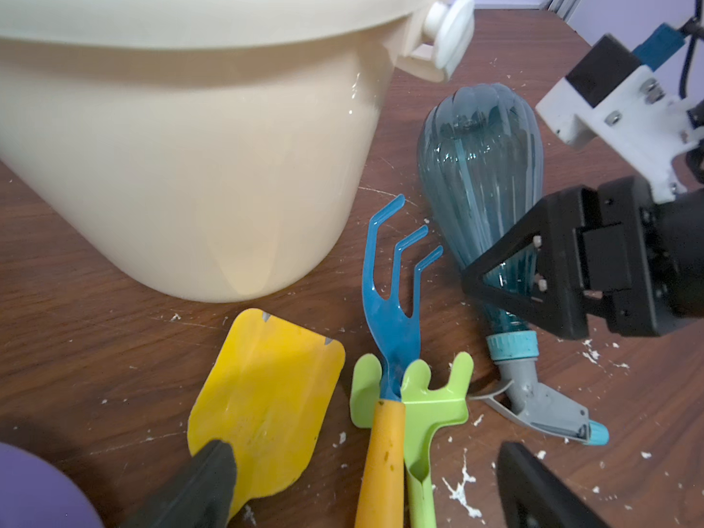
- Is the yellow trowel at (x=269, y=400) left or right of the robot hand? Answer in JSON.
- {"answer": "left"}
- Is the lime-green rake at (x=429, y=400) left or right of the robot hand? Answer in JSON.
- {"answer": "right"}
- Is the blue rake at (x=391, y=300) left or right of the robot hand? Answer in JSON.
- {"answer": "right"}
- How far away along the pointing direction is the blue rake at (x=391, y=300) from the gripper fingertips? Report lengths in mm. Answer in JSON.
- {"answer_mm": 115}
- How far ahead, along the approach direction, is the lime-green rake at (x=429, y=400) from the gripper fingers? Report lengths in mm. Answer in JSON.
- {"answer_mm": 74}
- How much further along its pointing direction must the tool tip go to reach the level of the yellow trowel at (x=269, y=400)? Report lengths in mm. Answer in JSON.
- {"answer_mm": 71}
